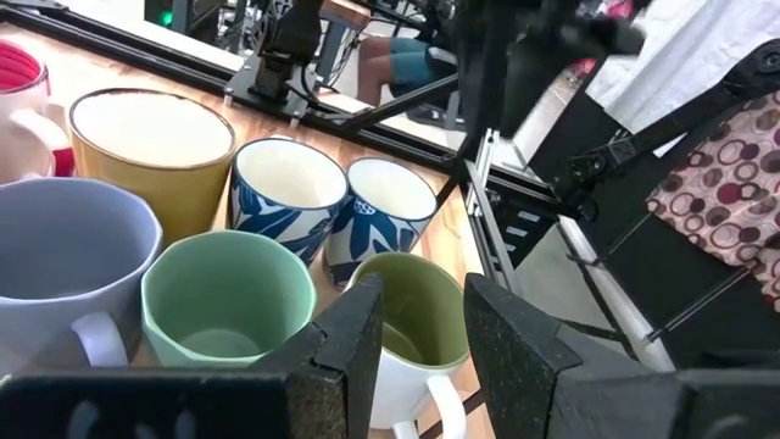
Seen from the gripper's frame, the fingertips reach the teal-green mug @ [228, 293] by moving 4.8 in left, 3.2 in down and 5.5 in forward.
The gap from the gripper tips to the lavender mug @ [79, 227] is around 9.4 in.
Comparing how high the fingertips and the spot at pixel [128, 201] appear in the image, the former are lower.
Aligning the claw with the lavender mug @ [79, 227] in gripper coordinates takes 7.9 in left and 1.1 in down.
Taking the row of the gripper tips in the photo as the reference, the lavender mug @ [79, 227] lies above it.
